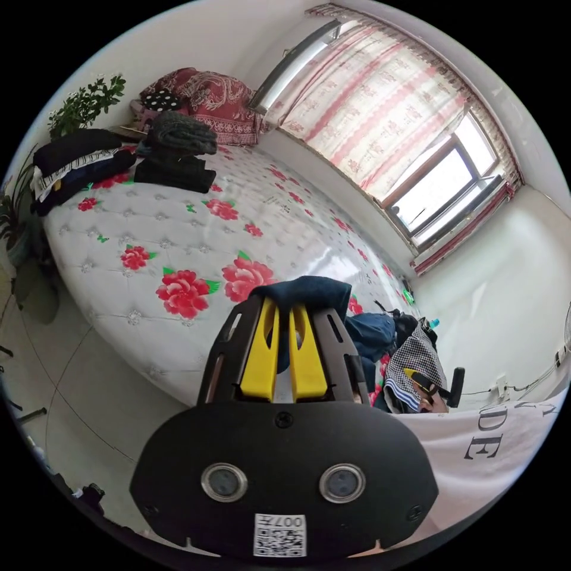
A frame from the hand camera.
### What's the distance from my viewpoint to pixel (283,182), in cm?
134.6 cm

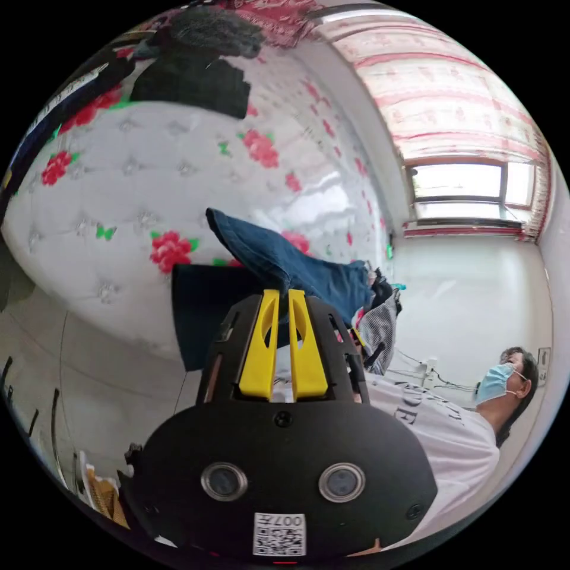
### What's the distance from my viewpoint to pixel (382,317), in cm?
107.5 cm

